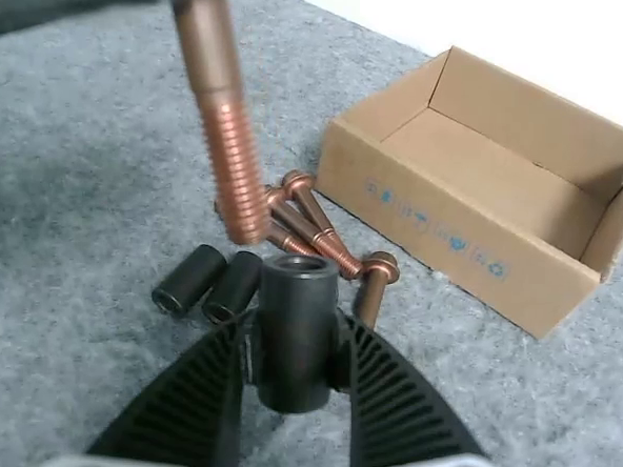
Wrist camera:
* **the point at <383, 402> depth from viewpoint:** 0.093 m
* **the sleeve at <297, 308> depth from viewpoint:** 0.114 m
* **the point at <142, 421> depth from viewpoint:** 0.083 m
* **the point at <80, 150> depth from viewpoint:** 0.282 m
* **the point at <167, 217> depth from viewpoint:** 0.257 m
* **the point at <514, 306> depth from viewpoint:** 0.237 m
